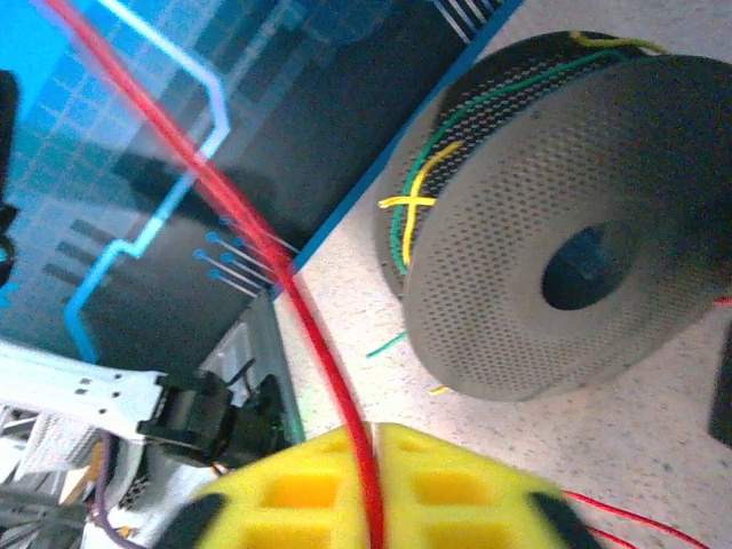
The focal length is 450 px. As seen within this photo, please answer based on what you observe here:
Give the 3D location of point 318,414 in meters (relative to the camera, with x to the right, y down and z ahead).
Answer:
(-0.055, 0.151, 0.500)

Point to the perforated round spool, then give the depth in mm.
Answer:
(549,229), 203 mm

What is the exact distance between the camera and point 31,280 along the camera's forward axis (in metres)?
0.665

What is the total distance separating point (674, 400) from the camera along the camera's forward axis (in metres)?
0.260

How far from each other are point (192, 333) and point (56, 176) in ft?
1.061

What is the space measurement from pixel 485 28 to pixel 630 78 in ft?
1.949

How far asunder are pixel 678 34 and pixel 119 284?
0.773m

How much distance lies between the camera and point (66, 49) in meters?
0.541

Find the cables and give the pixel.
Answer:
[292, 286]

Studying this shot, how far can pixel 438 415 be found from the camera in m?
0.379

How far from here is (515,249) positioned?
206mm

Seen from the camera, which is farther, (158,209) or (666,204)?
(158,209)

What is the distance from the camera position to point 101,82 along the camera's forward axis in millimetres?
568

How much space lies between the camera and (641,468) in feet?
0.840

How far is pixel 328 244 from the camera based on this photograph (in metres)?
0.687

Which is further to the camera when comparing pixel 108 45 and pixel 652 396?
pixel 108 45

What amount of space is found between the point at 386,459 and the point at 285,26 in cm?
65.2

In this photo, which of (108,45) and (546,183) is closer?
(546,183)

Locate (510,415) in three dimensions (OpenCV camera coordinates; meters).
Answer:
(0.106, 0.101, 0.331)
